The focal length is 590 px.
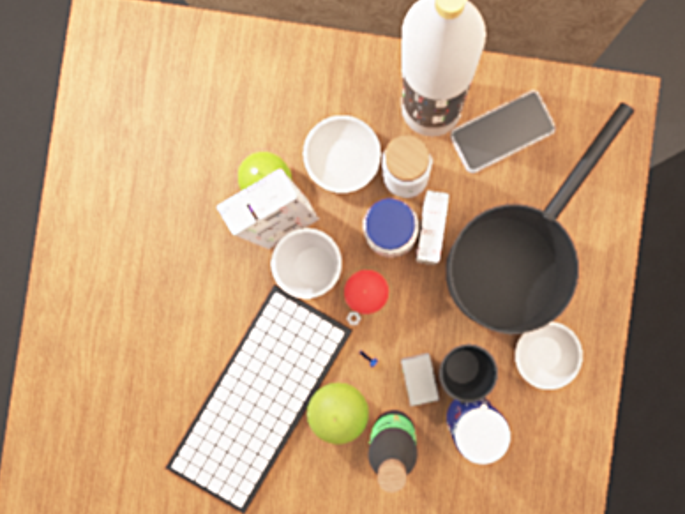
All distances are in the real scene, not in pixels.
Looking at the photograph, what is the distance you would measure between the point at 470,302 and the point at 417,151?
0.236m

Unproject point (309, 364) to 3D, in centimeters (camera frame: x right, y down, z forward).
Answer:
(-4.4, 15.4, 84.0)

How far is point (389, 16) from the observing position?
1.227m

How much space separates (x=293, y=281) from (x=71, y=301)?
0.325 metres

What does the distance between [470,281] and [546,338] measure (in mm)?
138

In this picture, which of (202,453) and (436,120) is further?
(202,453)

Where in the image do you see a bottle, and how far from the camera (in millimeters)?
[392,449], 661 millimeters

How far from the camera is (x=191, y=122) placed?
0.898 meters

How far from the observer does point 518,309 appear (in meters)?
0.827

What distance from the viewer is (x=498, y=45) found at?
125.3 centimetres

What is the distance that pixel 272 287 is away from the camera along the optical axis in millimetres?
855

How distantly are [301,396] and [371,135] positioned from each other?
381 millimetres

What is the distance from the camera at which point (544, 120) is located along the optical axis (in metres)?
0.840

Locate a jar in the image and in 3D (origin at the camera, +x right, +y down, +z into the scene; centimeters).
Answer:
(406, 165), at (8.3, -11.5, 74.7)

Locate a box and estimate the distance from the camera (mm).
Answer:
(419, 378), 802 mm

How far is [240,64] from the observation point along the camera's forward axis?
2.947 ft

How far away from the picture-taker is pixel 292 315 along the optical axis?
2.781 feet

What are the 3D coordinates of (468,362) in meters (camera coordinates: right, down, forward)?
(0.183, 0.153, 0.828)
